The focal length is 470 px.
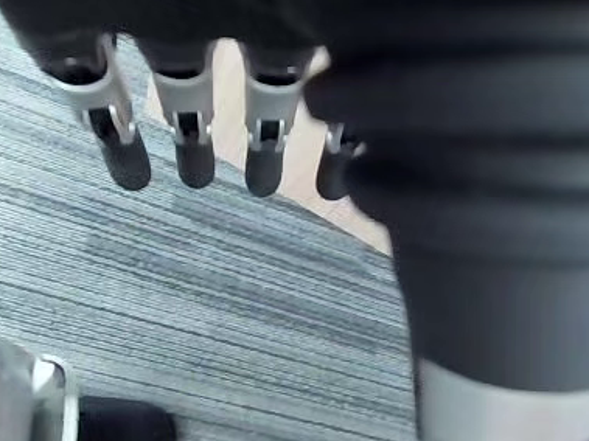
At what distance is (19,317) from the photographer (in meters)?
0.422

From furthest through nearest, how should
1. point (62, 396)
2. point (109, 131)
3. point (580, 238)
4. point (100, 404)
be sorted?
point (100, 404) → point (62, 396) → point (109, 131) → point (580, 238)

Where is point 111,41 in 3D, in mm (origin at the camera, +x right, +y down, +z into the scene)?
(-36, -35, 96)

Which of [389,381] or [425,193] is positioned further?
[389,381]

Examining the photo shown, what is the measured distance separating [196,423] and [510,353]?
1.488 ft

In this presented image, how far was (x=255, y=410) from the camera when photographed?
1.537 feet

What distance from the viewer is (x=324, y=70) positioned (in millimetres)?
56

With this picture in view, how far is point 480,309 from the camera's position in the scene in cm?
4.6

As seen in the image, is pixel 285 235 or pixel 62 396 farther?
pixel 285 235

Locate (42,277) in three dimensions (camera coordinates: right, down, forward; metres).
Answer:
(-0.250, 0.056, 0.445)

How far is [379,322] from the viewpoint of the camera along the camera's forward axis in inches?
22.47

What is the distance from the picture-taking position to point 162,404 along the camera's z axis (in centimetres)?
43.6

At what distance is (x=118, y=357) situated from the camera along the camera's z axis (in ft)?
1.440

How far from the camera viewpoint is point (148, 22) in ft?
0.234

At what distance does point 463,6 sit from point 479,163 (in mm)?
13

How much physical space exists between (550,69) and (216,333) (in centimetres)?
47.7

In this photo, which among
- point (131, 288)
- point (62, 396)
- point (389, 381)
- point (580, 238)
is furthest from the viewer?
point (389, 381)

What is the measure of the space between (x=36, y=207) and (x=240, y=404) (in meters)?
0.293

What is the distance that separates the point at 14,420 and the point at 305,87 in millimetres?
165

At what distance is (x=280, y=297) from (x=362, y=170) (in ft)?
1.601

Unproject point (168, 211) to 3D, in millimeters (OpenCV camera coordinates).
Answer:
(-142, -9, 524)

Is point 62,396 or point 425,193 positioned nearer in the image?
point 425,193

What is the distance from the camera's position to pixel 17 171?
48.1 centimetres
